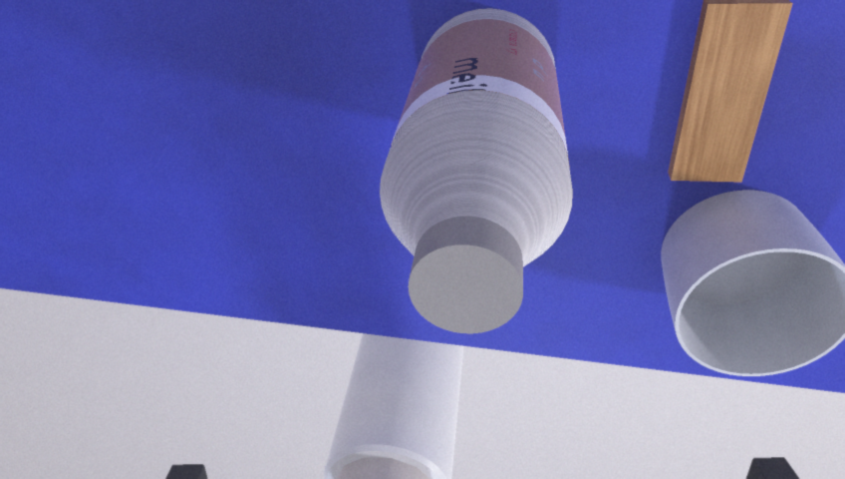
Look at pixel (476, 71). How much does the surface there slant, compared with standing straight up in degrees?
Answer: 0 degrees.
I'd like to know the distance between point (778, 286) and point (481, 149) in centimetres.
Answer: 22.8 centimetres.
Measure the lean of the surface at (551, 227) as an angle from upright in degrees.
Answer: 30 degrees.
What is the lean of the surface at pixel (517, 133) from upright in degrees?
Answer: 30 degrees.
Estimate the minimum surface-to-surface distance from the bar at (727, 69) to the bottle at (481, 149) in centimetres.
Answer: 5.6 centimetres.
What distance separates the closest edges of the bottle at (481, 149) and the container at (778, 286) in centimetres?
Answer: 8.6 centimetres.
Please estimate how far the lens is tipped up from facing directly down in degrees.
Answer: 36 degrees.
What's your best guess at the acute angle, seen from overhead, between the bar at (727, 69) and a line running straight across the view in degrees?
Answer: 88 degrees.
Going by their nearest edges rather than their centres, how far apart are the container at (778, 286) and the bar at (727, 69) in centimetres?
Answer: 0.9 centimetres.
